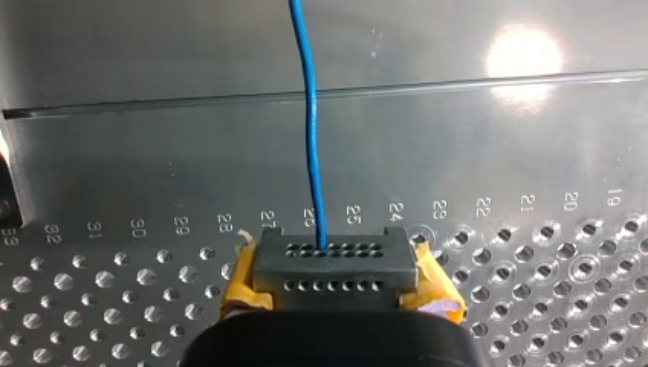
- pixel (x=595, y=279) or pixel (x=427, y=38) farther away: Pixel (x=595, y=279).
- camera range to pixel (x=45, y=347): 23.2 centimeters.
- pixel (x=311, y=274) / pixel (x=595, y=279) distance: 17.5 centimeters.
